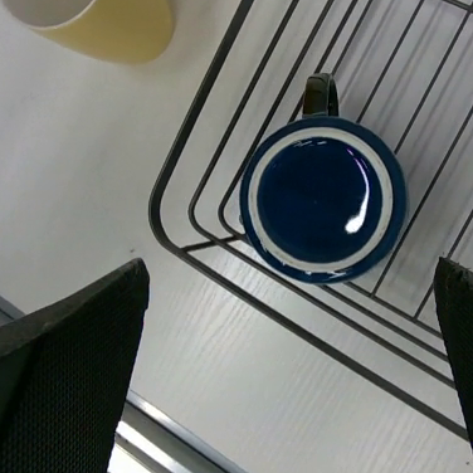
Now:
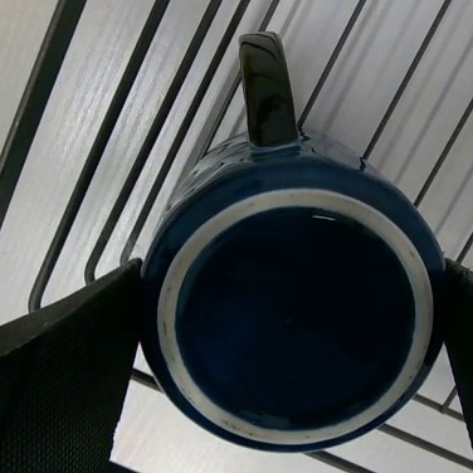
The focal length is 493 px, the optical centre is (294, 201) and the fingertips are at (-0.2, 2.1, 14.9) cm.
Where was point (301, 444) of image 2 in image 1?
[318, 272]
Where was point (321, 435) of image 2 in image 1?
[330, 267]
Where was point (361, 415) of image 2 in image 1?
[352, 257]
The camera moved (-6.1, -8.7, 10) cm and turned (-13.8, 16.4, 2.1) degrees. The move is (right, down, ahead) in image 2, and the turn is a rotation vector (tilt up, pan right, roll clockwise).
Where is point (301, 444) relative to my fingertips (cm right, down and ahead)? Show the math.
In image 1: (318, 272)
Lens distortion: small
Corrected for the turn = (318, 272) rotated by (13.8, -16.4, -2.1) degrees = (175, 154)
Parallax in y = 154 - 444 = -290 px
Pixels from centre = 154 - 201 = -47 px
Depth = (focal length * move down - pixels from centre * move ahead) / parallax = (493 * (-8.7) - (-47) * 10) / (-290) = (-4289.1 - (-470)) / (-290) = -3819.1 / (-290) = 13.2 cm
Right of the camera = (x - centre x) * depth / focal length = (301 - 294) * 13.2 / 493 = 0.2 cm
Down from the camera = (y - centre y) * depth / focal length = (444 - 201) * 13.2 / 493 = 6.5 cm
From the fingertips = (right, down, depth) - fingertips = (0.2, 6.5, 13.2) - (-0.2, 2.1, 14.9) = (0.4, 4.4, -1.7) cm
Would closing now pinch that exact spot? maybe
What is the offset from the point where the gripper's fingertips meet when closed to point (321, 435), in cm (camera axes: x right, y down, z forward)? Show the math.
In image 1: (330, 267)
Lens distortion: small
Corrected for the turn = (330, 267) rotated by (13.8, -16.4, -2.1) degrees = (187, 148)
Parallax in y = 148 - 435 = -287 px
Pixels from centre = 148 - 201 = -53 px
Depth = (focal length * move down - pixels from centre * move ahead) / parallax = (493 * (-8.7) - (-53) * 10) / (-287) = (-4289.1 - (-530)) / (-287) = -3759.1 / (-287) = 13.1 cm
Right of the camera = (x - centre x) * depth / focal length = (321 - 294) * 13.1 / 493 = 0.7 cm
Down from the camera = (y - centre y) * depth / focal length = (435 - 201) * 13.1 / 493 = 6.2 cm
From the fingertips = (right, down, depth) - fingertips = (0.7, 6.2, 13.1) - (-0.2, 2.1, 14.9) = (0.9, 4.1, -1.8) cm
Would closing now pinch that exact spot? maybe
